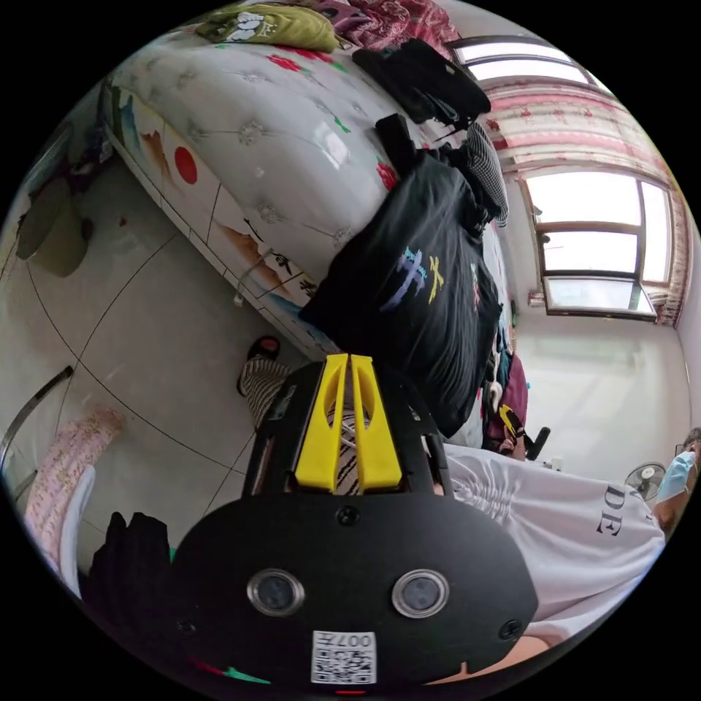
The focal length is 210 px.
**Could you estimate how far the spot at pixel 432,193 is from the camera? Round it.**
28 centimetres.

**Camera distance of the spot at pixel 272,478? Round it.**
6 centimetres.

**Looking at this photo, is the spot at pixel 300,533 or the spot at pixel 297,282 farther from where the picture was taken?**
The spot at pixel 297,282.

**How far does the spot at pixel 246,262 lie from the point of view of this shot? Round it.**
37 centimetres.

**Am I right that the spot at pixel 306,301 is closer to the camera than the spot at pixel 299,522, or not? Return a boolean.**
False

